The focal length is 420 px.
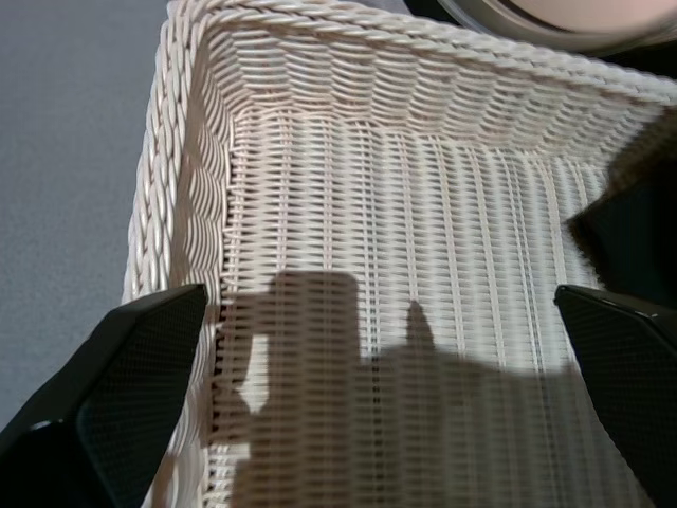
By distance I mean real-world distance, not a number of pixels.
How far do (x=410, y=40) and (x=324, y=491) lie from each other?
0.216m

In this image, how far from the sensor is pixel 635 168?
25.6 cm

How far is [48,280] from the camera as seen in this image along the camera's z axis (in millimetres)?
523

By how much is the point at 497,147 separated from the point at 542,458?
17.4 centimetres

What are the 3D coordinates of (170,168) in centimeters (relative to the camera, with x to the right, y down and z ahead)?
(-6.5, -3.5, 16.3)

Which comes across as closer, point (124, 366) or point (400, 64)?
point (124, 366)

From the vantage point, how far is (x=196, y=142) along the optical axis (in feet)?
0.596

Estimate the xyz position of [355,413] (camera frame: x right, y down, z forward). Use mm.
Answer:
(10, 78, 207)

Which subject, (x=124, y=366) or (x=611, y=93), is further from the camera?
(x=611, y=93)

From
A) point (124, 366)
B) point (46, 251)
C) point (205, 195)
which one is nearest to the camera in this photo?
point (124, 366)

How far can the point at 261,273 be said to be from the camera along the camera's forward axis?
0.702ft

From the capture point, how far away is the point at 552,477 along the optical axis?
21.7 cm

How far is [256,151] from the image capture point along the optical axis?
22.3 centimetres

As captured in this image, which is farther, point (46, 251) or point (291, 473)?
point (46, 251)

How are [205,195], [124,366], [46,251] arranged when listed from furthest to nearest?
[46,251] → [205,195] → [124,366]

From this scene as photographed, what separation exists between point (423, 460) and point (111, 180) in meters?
0.540

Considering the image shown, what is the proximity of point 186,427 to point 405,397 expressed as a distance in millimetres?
107

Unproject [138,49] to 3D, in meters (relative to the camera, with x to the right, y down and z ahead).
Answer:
(-0.297, -0.314, 0.618)

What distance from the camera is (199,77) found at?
7.24 inches

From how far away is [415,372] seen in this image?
21.8 centimetres

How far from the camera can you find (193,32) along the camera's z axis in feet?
0.580

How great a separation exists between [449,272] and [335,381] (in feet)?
0.287

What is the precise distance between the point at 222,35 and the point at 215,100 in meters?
0.029
